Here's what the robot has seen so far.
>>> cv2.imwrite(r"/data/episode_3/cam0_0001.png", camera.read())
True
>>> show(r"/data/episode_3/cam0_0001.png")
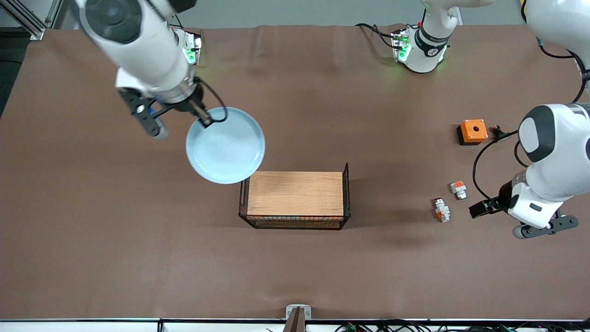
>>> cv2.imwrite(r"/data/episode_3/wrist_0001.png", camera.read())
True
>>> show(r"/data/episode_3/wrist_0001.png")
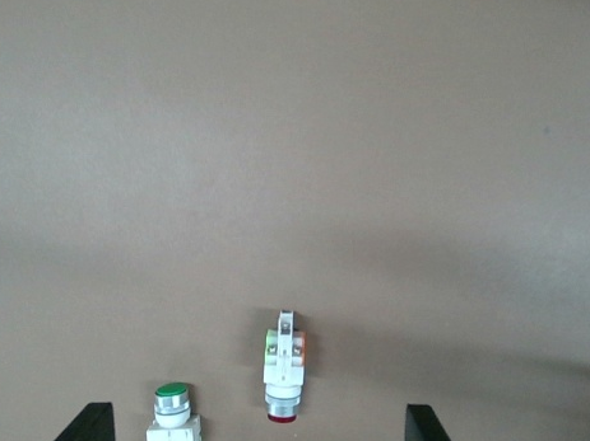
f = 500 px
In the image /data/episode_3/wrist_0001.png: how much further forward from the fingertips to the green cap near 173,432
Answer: 21.4 cm.
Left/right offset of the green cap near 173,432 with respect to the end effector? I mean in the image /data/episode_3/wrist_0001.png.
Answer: 8.2 cm to the left.
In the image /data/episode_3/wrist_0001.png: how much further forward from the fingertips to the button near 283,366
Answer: 20.6 cm.
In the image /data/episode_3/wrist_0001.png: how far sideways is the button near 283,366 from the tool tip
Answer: 0.4 cm to the right.
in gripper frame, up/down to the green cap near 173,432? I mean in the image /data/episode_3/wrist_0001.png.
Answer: 10.4 cm down.
